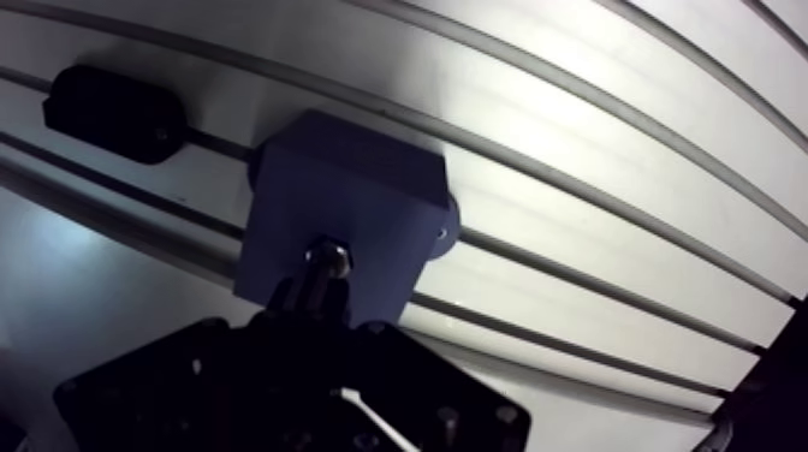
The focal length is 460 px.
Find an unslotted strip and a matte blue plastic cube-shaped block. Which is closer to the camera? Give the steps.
Unslotted strip: pixel (271, 70), depth ~ 22.7 cm
Matte blue plastic cube-shaped block: pixel (351, 189), depth ~ 17.4 cm
Comparison: 17.4 < 22.7
Answer: matte blue plastic cube-shaped block
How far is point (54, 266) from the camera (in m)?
0.28
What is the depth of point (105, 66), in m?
0.22
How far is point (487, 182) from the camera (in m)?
0.24
